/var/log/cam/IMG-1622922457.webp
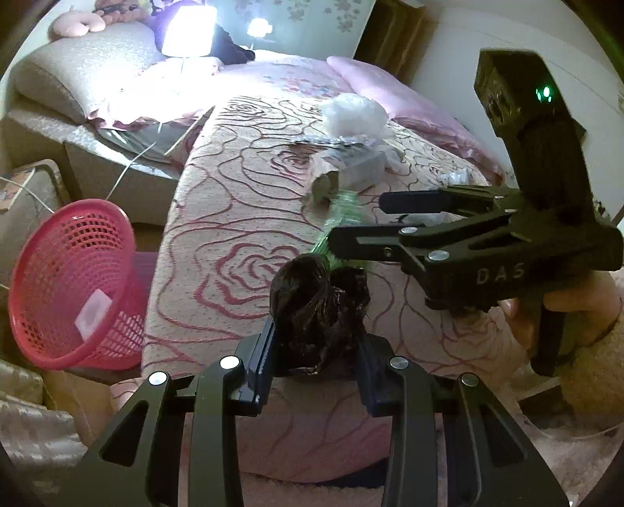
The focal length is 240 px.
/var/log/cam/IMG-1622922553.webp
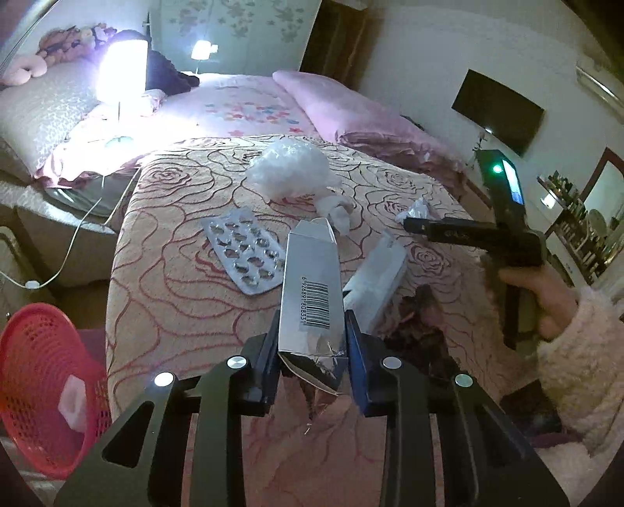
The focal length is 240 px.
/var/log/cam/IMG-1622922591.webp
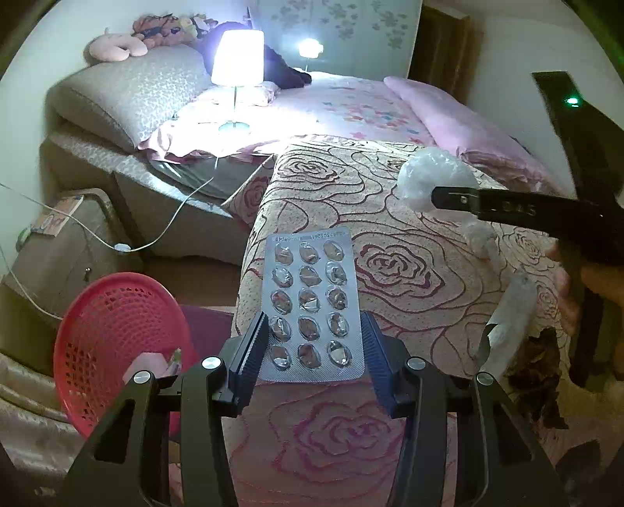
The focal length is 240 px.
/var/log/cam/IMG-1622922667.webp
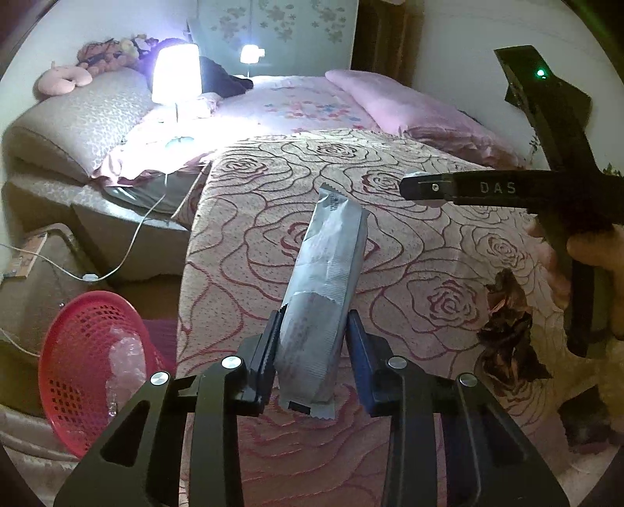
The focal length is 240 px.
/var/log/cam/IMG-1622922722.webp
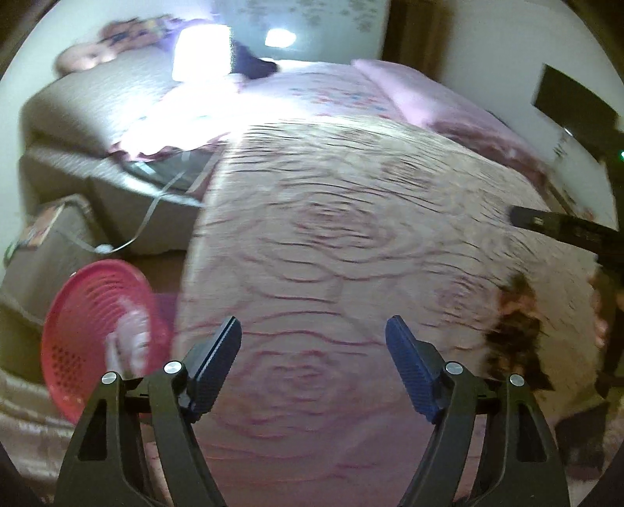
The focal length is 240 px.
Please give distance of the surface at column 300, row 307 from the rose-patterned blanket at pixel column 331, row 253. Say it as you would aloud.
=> Two inches.
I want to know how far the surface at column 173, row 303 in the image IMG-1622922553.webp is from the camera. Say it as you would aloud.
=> Six inches.
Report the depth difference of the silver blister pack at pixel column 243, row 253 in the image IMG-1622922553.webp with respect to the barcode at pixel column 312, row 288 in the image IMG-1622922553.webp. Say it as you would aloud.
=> Three inches.
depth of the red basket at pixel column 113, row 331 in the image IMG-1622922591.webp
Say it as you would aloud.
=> Nine inches.
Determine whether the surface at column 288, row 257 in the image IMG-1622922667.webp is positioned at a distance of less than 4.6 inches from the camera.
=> No.
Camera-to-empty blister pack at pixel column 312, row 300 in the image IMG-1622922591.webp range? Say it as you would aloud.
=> Five inches.
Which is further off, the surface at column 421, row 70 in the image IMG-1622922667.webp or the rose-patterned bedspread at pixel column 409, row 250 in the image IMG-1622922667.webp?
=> The surface at column 421, row 70 in the image IMG-1622922667.webp.
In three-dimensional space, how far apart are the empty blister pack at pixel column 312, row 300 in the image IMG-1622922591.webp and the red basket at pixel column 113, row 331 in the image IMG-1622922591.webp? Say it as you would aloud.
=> Twelve inches.
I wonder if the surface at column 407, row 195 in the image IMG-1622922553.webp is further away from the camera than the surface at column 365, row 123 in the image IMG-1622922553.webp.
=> No.
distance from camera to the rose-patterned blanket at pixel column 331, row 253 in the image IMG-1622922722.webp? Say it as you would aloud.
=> Seven inches.
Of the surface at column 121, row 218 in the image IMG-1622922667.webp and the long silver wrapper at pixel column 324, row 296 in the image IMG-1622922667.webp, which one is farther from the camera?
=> The surface at column 121, row 218 in the image IMG-1622922667.webp.
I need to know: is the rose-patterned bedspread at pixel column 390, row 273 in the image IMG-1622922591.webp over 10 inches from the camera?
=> No.
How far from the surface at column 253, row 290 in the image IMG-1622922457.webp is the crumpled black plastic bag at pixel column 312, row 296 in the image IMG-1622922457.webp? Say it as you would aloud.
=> Two inches.
